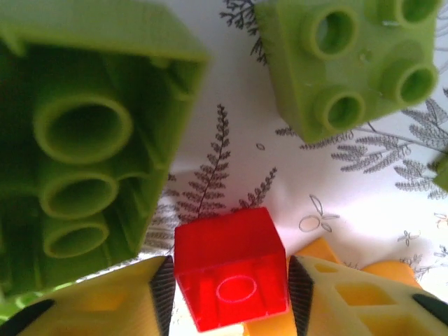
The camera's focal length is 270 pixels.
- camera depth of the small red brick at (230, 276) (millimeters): 83
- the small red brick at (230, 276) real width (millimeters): 33
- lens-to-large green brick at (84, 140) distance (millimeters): 48
